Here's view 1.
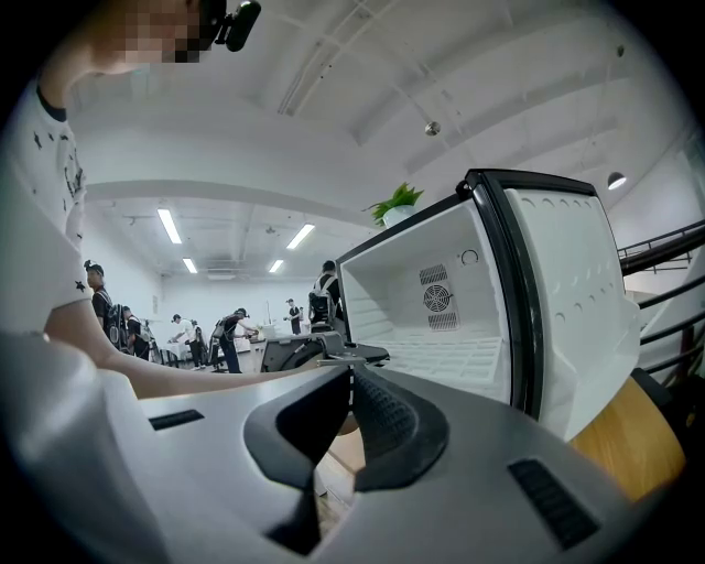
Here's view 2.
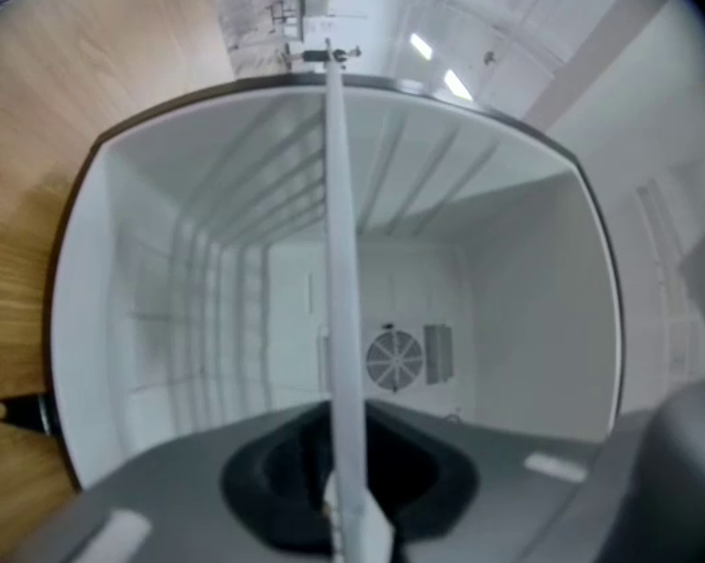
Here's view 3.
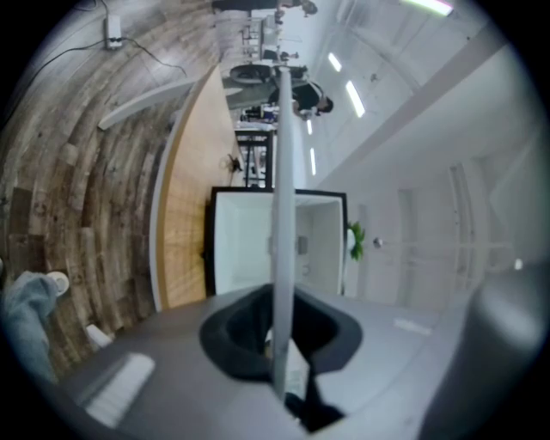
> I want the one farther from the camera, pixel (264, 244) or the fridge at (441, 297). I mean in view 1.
Pixel (264, 244)
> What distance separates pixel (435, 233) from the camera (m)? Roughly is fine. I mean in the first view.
0.3 m
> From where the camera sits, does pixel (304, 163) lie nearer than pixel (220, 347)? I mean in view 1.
Yes
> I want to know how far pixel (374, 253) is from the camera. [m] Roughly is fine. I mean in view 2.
0.3 m
